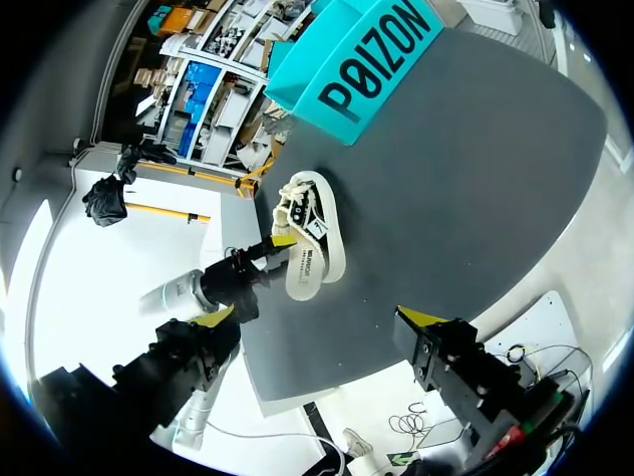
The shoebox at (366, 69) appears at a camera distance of 28.6cm.
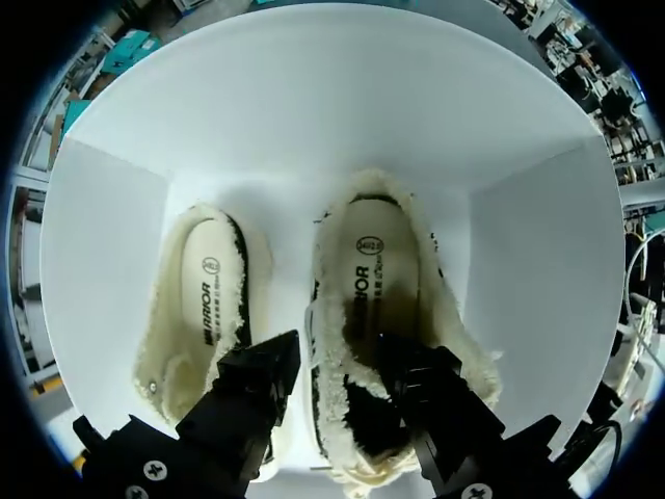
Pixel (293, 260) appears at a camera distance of 16.2cm.
